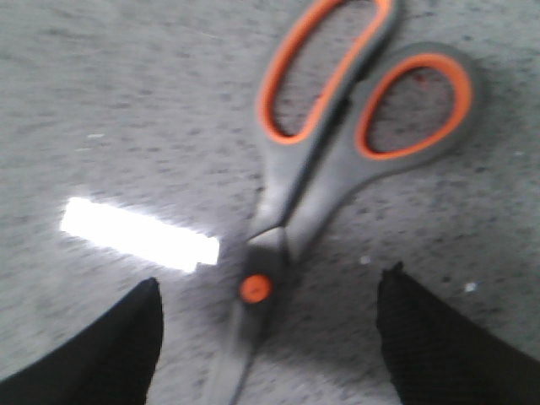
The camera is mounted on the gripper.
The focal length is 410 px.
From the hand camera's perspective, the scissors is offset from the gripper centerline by one inch up.
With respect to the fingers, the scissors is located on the right.
